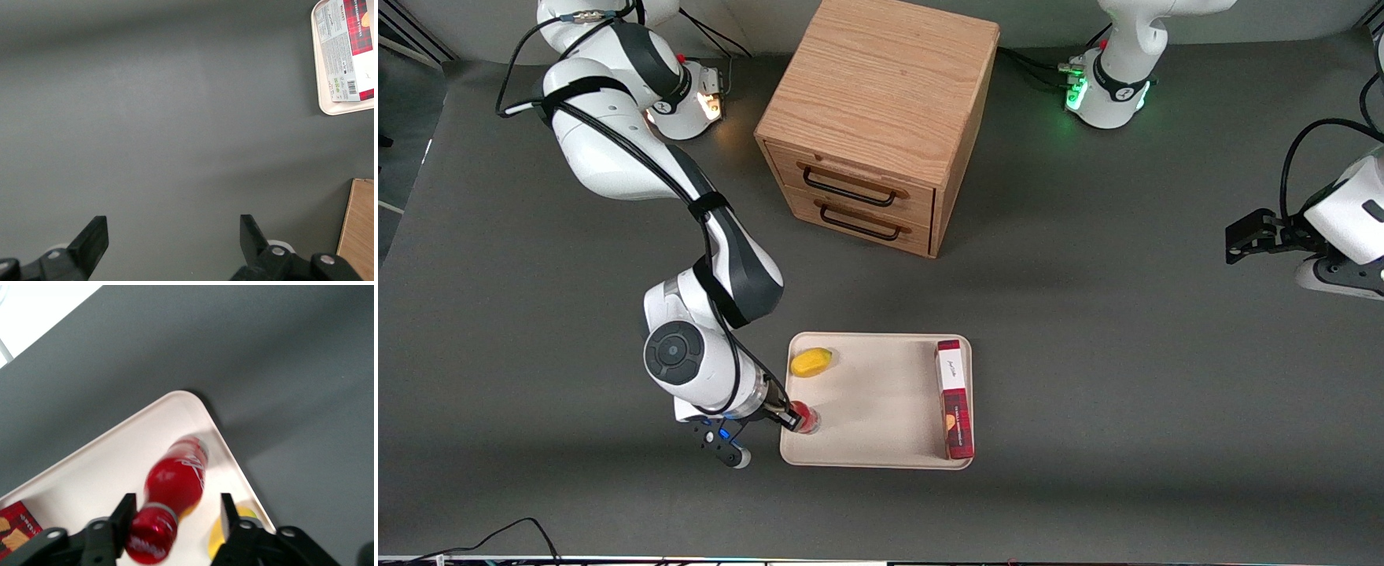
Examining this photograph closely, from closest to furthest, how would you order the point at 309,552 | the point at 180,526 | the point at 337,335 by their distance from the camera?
1. the point at 309,552
2. the point at 337,335
3. the point at 180,526

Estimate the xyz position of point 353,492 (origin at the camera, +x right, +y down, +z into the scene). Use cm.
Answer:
(20.8, 8.5, 28.2)

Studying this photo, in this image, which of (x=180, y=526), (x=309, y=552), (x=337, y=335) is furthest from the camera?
(x=180, y=526)

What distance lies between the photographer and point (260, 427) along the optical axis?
285 mm

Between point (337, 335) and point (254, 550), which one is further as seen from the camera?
point (337, 335)

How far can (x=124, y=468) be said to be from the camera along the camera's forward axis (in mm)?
311

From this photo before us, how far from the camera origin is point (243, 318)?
0.271 metres

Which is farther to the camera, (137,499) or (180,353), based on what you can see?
(137,499)

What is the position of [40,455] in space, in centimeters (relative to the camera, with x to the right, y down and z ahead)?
(-21.6, 4.2, 32.4)

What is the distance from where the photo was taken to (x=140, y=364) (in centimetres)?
29.2

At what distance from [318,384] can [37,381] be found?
0.370 metres

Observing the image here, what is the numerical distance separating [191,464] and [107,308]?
0.236 meters

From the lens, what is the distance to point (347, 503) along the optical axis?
0.934ft

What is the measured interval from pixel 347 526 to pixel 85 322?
17.02 inches

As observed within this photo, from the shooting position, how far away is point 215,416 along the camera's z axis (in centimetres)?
29.0

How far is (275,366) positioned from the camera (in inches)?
10.80

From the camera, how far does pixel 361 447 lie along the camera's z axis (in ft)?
0.900

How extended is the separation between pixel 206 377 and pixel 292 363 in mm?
107

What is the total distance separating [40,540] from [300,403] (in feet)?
0.921

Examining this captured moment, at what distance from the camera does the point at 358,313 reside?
257 millimetres

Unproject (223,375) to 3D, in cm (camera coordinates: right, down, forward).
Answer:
(4.2, -6.3, 28.2)

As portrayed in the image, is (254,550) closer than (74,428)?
Yes

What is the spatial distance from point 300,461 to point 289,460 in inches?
0.54
